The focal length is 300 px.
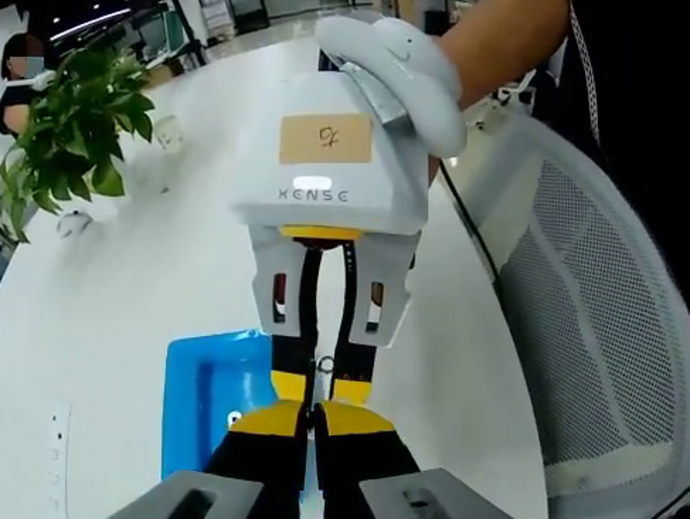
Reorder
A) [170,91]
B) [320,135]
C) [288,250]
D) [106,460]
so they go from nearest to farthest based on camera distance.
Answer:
[320,135], [288,250], [106,460], [170,91]

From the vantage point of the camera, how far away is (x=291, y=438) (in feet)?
0.25

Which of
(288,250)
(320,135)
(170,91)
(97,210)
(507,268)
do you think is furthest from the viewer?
(170,91)

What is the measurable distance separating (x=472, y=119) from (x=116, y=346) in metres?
2.34

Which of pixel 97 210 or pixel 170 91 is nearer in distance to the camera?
pixel 97 210

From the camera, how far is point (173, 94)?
96.5cm

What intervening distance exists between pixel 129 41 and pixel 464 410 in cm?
702.7

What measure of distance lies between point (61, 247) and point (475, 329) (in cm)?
81.4

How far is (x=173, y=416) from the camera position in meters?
0.21

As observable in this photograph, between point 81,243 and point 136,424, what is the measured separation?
0.45 metres

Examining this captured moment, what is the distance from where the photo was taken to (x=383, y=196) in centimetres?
8.0

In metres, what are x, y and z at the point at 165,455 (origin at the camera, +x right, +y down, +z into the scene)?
(-0.150, 0.171, 0.182)

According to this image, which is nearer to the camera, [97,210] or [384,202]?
[384,202]

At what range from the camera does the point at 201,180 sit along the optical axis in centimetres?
49.9

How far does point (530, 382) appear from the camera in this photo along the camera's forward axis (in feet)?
0.98

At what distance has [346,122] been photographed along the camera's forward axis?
80mm

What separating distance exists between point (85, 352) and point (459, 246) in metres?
0.54

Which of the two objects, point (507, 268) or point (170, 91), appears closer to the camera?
point (507, 268)

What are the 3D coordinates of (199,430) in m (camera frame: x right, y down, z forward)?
(-0.142, 0.173, 0.239)

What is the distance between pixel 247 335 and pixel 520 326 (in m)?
0.33

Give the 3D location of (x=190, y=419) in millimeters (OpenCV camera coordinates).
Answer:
(-149, 159, 237)

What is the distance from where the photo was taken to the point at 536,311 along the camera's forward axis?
0.31m

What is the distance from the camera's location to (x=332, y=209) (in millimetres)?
81
